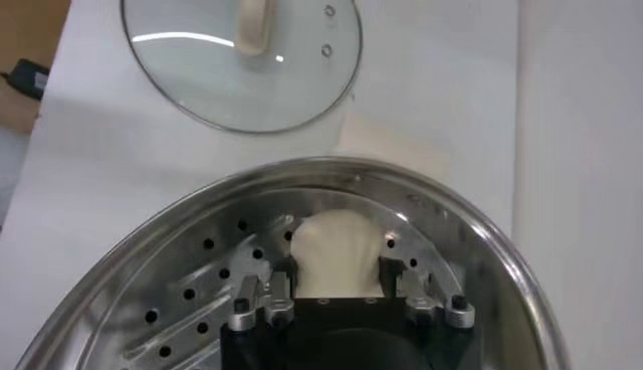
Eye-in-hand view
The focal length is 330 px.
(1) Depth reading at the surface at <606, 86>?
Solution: approximately 46.3 centimetres
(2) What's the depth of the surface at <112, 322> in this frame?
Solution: approximately 21.8 centimetres
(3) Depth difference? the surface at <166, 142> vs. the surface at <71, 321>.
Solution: approximately 16.5 centimetres
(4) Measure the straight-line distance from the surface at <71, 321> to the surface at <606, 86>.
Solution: approximately 64.7 centimetres
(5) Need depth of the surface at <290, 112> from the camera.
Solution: approximately 40.3 centimetres
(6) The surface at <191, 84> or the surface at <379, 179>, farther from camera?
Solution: the surface at <191, 84>
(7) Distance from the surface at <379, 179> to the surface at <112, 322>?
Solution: approximately 20.7 centimetres
